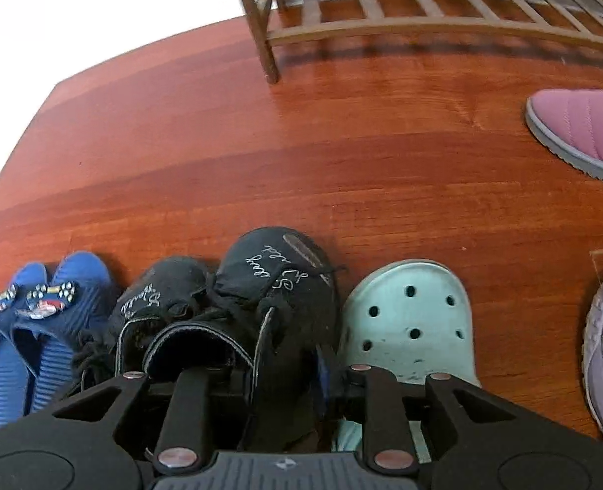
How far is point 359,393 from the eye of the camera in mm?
87

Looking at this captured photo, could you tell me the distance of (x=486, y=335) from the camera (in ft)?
0.70

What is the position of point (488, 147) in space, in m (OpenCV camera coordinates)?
(0.167, -0.088, 0.290)

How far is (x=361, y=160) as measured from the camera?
306 millimetres

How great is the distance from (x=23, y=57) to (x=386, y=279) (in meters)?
0.82

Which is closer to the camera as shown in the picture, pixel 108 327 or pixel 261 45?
pixel 108 327

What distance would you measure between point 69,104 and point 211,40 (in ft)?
0.88

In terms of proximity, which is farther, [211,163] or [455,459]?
[211,163]

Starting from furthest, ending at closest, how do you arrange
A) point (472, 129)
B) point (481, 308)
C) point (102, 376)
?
point (472, 129)
point (481, 308)
point (102, 376)

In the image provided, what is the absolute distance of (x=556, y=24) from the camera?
394 millimetres

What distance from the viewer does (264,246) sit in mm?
196

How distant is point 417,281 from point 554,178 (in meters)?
0.19

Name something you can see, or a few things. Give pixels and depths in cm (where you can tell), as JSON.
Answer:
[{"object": "mint clog", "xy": [406, 317], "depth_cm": 18.8}, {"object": "black lace-up shoe", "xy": [278, 287]}]

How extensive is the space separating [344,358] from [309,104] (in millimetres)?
263

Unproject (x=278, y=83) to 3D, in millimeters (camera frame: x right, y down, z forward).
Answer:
(-25, -184, 390)

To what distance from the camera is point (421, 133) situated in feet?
1.02

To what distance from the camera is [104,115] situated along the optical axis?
448mm

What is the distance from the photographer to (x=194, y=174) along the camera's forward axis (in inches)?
13.29
